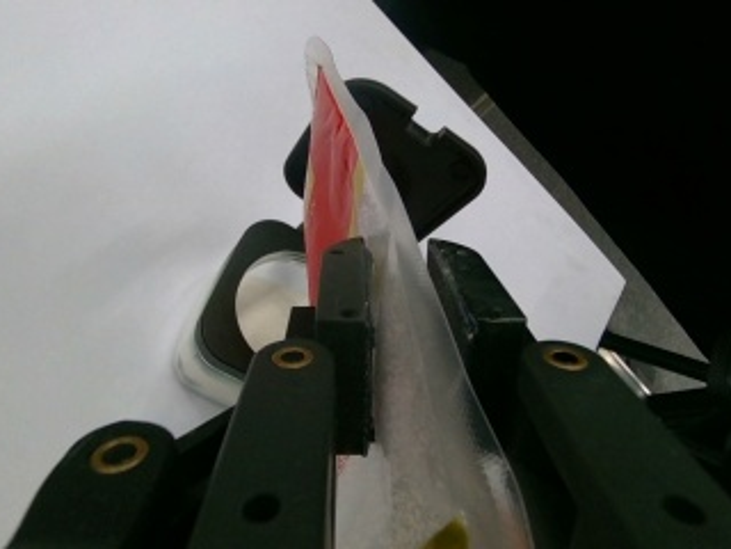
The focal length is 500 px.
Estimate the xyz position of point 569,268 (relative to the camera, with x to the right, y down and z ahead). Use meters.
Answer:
(0.181, -0.005, 0.446)

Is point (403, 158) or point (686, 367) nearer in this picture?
point (403, 158)

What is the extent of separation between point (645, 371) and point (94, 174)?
1.569 m

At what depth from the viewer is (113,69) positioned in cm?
30.5

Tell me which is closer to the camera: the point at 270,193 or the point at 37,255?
the point at 37,255

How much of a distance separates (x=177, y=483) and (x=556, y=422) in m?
0.049

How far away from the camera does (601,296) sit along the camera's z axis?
0.454 m

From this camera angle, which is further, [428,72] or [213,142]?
[428,72]

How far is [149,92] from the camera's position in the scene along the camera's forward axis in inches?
12.30

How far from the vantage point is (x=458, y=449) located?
0.070m

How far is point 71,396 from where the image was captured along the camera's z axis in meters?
0.240

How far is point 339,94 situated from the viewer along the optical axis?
0.150m

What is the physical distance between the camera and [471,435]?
71 mm

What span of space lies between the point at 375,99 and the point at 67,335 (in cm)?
19.4

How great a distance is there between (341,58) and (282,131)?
0.320 ft

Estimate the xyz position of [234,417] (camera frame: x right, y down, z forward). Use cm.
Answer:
(-1.7, 1.8, 6.3)

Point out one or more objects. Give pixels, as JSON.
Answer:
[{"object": "plastic pouch", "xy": [400, 378]}, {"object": "round black-rimmed container", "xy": [245, 309]}]

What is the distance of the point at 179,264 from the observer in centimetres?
28.7
